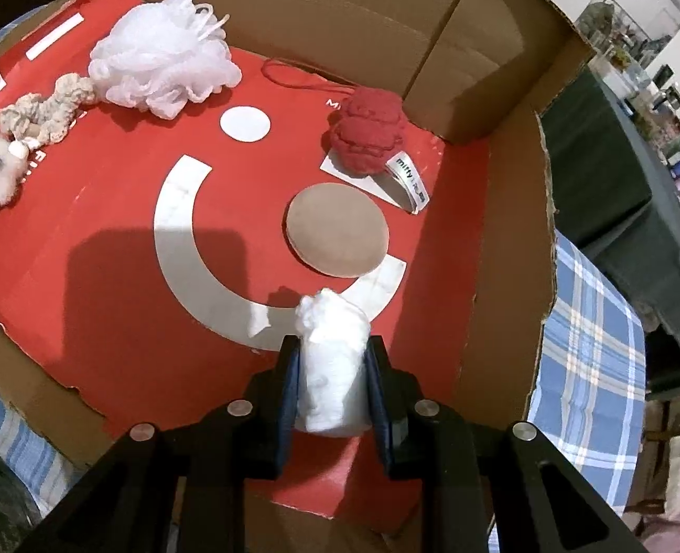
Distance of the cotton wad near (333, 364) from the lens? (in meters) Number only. 0.099
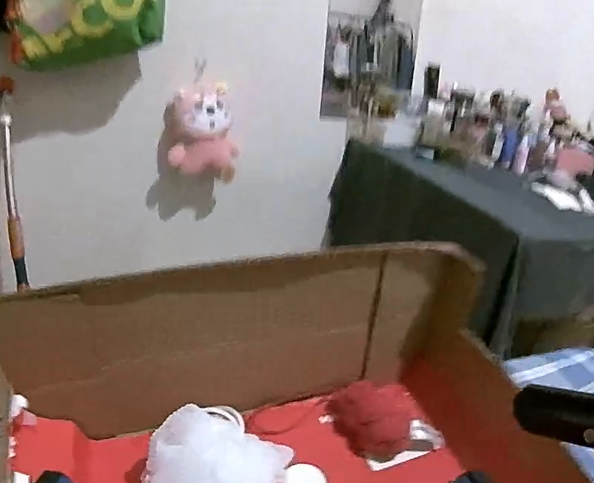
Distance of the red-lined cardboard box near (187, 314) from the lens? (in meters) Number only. 0.290
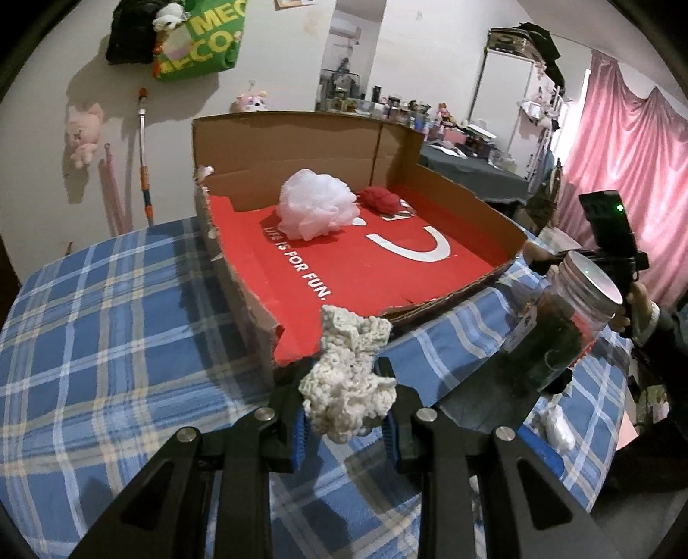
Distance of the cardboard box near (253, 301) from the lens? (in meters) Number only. 0.135
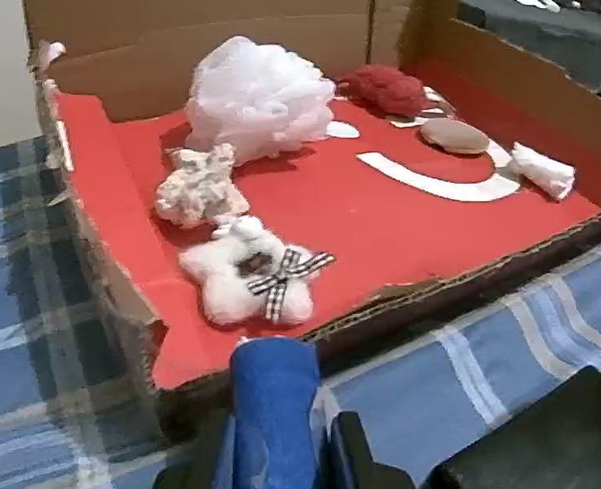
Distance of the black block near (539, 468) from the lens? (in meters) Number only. 0.098
